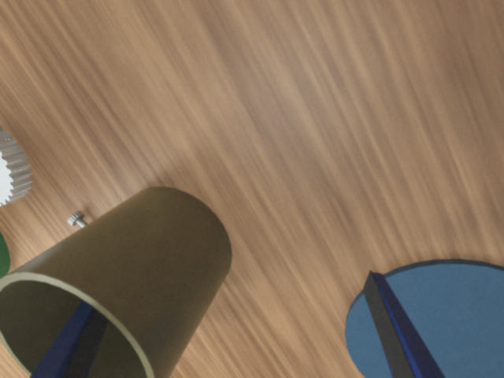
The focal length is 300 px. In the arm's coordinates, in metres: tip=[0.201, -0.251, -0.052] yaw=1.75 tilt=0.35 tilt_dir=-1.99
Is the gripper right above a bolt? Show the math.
Bolt: at (77, 219)
Going straight down, the gripper lands at: (268, 228)
Gap right in the picture: about -0.121 m
Gap up in the picture: about -0.015 m, ignoring height (the point only appears above the landing spot because of the viewpoint)
Picture right, in the arm's axes = (cos(yaw), sin(yaw)) = (cos(1.75), sin(1.75)) = (-0.178, 0.984)
Picture up, in the arm's axes = (-sin(yaw), cos(yaw)) = (-0.984, -0.178)
Move = gap right * picture right + gap up * picture up = -0.121 * (-0.178, 0.984) + (-0.015) * (-0.984, -0.178) = (0.036, -0.116) m
Target = tip + move = (0.201, -0.251) + (0.036, -0.116) = (0.237, -0.367) m
Distance to move = sqrt(0.036^2 + (-0.116)^2) = 0.121 m
Lined up (within 0.02 m)? 0.121 >= 0.02, so no
